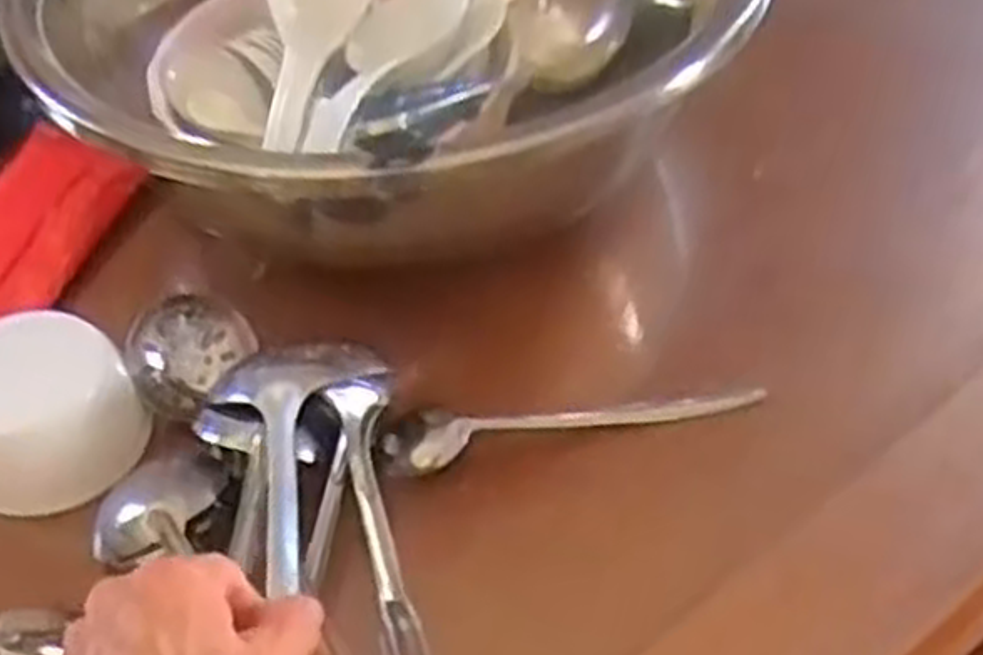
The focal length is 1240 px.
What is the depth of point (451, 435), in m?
0.552
